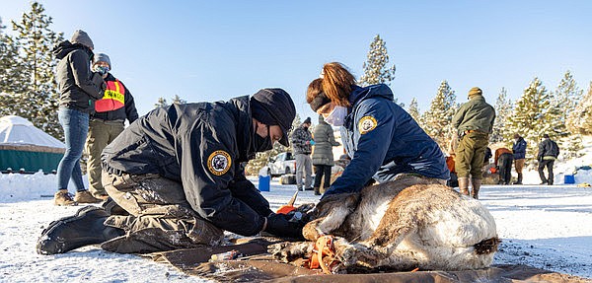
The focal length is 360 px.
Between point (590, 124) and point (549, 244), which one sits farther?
point (590, 124)

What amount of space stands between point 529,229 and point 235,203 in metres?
3.83

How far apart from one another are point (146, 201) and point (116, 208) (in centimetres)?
58

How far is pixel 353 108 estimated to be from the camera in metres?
3.34

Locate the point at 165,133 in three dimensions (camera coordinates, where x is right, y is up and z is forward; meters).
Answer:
(-0.99, 0.06, 2.74)

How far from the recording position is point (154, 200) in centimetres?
279

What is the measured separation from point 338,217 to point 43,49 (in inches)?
1350

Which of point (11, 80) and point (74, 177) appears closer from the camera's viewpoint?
point (74, 177)

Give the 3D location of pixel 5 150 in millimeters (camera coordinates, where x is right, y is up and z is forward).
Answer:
(-13597, -416, 16875)

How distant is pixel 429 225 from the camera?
2326mm

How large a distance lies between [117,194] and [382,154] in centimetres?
220

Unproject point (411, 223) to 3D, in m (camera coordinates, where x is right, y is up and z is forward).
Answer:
(0.75, -0.53, 2.32)

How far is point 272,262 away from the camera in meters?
2.32

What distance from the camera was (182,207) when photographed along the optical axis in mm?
2742

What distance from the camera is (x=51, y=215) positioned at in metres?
4.35

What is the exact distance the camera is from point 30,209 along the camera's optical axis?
4.98 meters

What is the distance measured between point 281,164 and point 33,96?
1974 centimetres

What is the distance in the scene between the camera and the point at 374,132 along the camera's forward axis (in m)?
2.96

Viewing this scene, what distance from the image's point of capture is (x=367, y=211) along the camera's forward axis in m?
2.88

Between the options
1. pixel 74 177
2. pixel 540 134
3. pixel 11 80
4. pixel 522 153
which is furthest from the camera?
pixel 540 134

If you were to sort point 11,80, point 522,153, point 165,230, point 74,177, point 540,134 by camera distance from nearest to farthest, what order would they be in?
point 165,230, point 74,177, point 522,153, point 11,80, point 540,134

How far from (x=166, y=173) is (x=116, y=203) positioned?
0.68 meters

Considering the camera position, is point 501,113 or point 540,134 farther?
point 501,113
